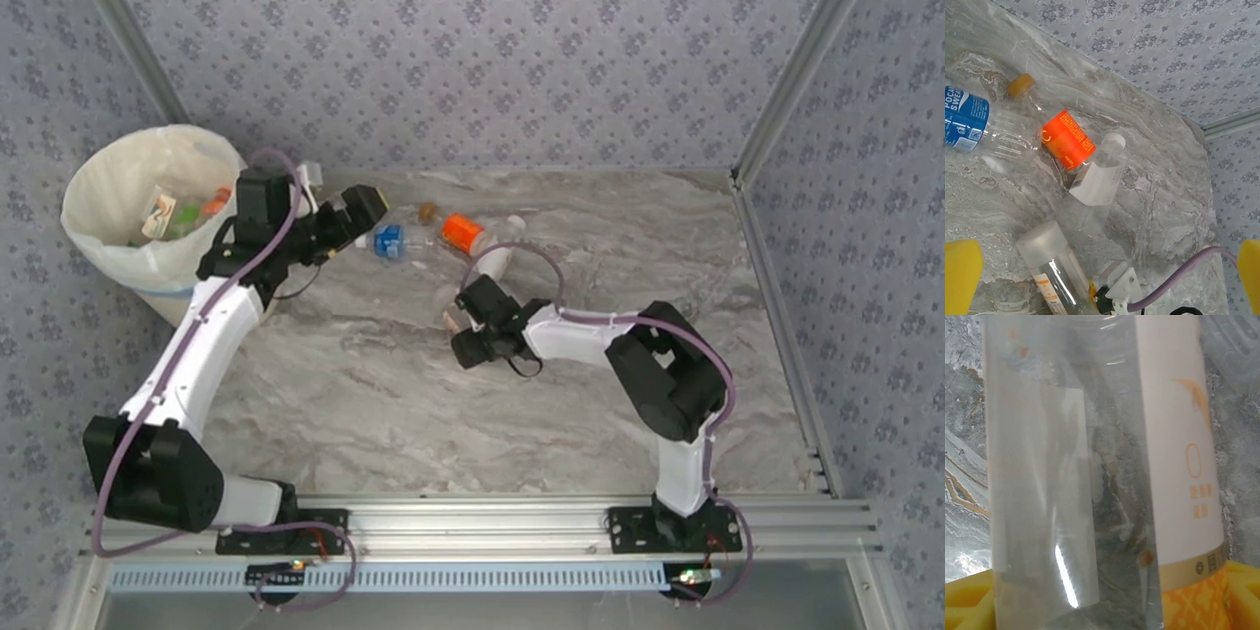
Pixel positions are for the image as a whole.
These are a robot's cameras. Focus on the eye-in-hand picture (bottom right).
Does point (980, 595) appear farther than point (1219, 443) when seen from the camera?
No

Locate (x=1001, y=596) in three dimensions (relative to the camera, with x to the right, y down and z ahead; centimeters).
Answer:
(-2.6, 3.2, 6.6)

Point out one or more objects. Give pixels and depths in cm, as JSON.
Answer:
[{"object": "white-and-orange label", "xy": [1178, 459], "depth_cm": 5.0}]

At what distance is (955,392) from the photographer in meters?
0.11

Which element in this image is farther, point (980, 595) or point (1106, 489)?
point (1106, 489)

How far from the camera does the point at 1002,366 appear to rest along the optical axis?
10.6 centimetres

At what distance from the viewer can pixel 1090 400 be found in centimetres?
10.3

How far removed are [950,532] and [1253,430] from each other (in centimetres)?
12.8

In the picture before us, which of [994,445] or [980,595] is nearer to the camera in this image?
[980,595]

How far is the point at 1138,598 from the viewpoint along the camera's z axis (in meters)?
0.10

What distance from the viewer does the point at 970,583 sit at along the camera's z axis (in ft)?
0.24

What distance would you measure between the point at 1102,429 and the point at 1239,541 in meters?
0.07

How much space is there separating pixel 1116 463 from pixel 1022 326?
2.71 inches

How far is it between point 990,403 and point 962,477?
0.107ft

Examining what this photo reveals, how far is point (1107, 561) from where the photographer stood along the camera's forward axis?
3.91 inches

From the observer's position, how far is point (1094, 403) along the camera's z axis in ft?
0.34

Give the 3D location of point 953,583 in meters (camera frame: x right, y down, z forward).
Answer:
(-0.042, 0.031, 0.074)

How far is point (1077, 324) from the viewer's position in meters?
0.10
